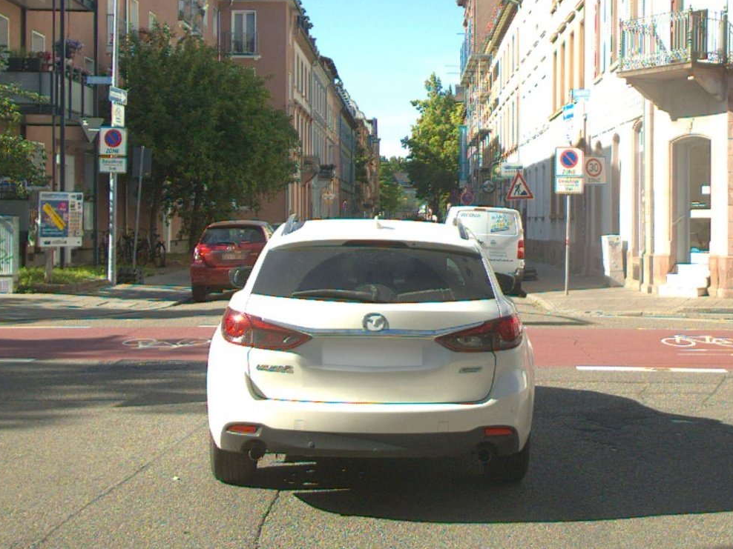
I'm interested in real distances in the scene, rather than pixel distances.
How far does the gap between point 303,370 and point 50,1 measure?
2605 centimetres

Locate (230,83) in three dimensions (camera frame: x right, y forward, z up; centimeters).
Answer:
(-444, 3944, 597)

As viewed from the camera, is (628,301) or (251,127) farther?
(251,127)

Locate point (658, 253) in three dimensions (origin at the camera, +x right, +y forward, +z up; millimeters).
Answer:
(5946, 24005, 414)

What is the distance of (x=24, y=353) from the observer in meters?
13.1

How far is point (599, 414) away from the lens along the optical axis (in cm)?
927

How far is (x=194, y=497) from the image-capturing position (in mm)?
6010

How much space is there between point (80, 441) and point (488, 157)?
225 ft

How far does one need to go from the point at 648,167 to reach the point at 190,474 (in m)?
19.4

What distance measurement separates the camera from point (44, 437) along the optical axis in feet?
27.4

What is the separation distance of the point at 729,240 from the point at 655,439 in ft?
49.7

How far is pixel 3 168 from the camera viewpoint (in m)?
23.3

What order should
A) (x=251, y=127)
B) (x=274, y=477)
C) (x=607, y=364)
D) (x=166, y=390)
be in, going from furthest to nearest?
(x=251, y=127) > (x=607, y=364) > (x=166, y=390) > (x=274, y=477)

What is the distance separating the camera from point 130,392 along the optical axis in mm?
10314

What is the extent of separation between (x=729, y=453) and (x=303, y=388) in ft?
10.6

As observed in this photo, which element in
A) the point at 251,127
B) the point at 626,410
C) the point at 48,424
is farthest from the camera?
the point at 251,127

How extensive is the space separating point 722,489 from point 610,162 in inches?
931

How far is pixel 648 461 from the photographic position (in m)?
7.45

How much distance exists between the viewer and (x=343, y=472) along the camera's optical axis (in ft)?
21.2

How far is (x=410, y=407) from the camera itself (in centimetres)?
599

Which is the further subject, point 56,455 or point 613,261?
point 613,261

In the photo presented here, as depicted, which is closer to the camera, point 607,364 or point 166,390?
point 166,390

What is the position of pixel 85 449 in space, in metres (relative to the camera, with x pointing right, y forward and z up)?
(-1.79, 7.90, -1.07)
